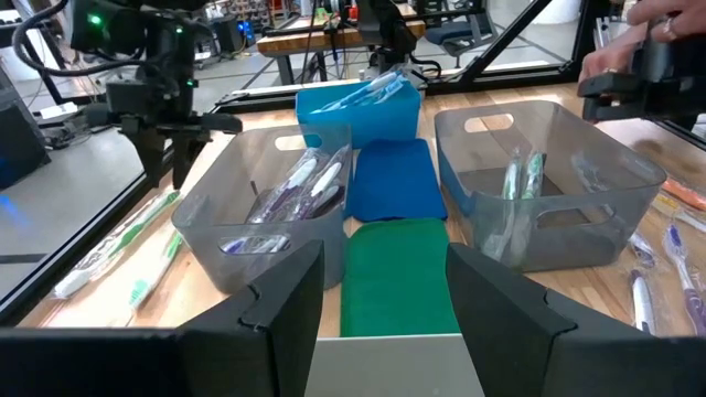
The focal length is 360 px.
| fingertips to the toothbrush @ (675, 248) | 33.3cm |
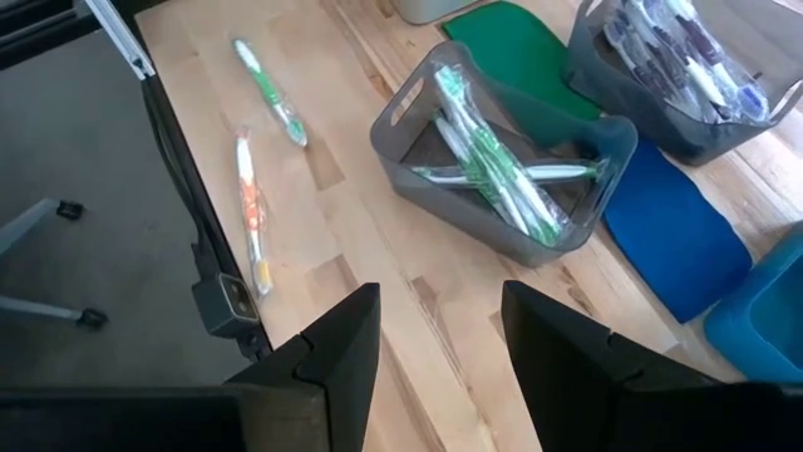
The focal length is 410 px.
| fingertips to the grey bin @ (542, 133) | 35.3cm |
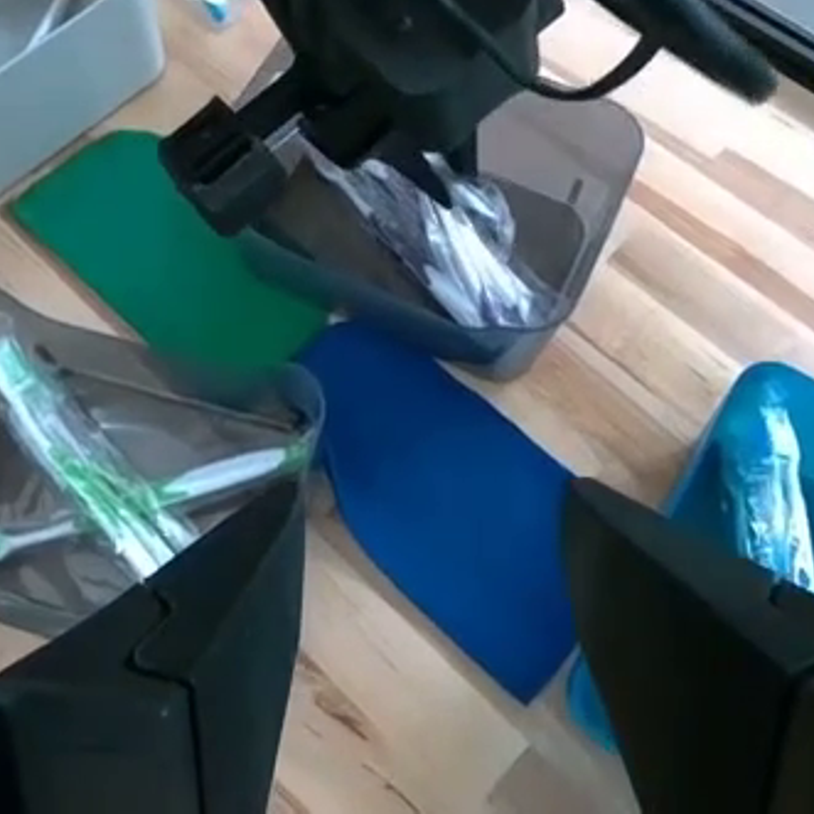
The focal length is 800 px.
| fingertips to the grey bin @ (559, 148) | 37.3cm |
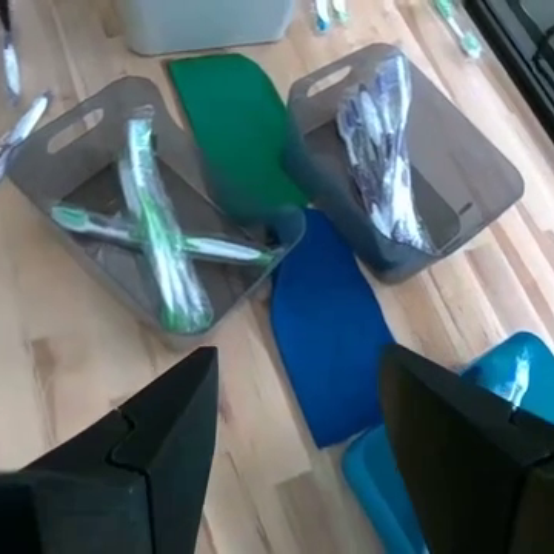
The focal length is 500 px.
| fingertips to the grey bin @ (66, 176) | 36.8cm |
